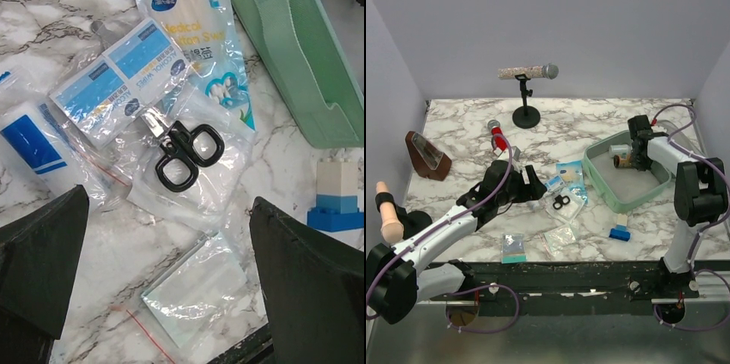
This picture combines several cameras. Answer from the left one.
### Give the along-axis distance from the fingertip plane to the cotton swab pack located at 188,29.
0.19 m

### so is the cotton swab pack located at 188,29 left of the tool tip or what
no

